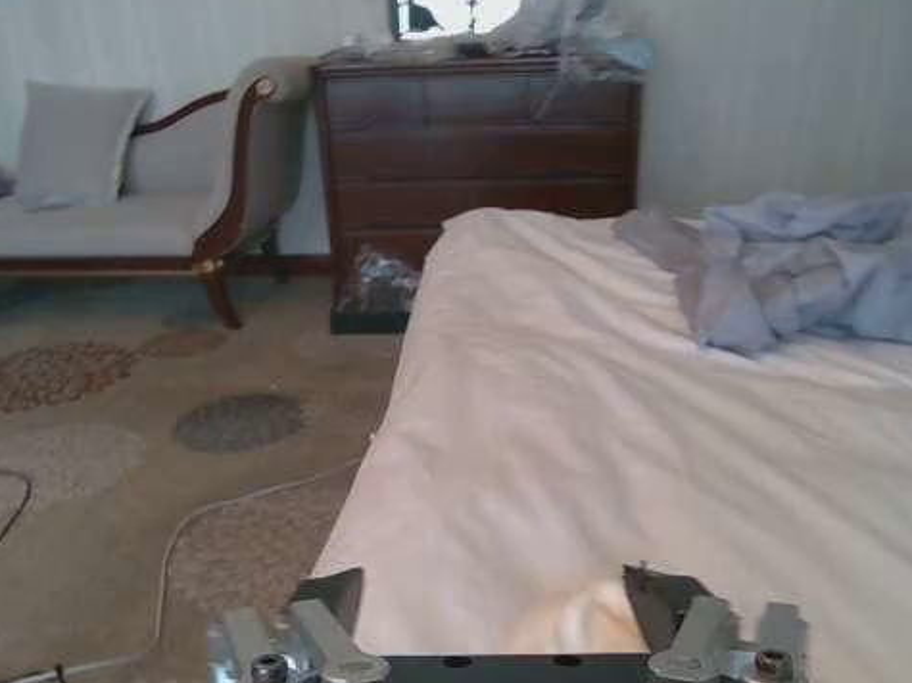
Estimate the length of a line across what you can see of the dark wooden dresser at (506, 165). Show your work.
Physical span ~ 112.2 cm
Edges: (325, 182), (637, 153)
Span in the image = sqrt((637 - 325)**2 + (182 - 153)**2) = 313 px
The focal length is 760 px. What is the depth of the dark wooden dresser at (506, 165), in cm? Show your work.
Depth = focal length * physical span / span in the image = 760 * 112.2 / 313 = 272.4 cm
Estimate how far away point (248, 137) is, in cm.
247.8
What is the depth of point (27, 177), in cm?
298.8
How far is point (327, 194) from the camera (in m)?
2.798
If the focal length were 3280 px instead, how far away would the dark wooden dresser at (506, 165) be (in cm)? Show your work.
Depth = focal length * physical span / span in the image = 3280 * 112.2 / 313 = 1175.8 cm
